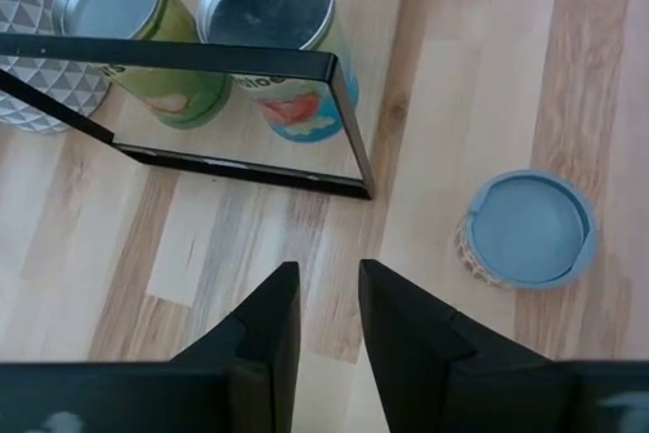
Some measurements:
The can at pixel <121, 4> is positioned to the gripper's left.
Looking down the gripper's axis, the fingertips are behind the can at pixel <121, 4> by 0.153 meters.
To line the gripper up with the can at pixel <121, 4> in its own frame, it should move 0.103 meters left and 0.082 meters up.
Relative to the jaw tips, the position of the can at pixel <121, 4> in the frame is higher.
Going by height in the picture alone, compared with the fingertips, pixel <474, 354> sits lower.
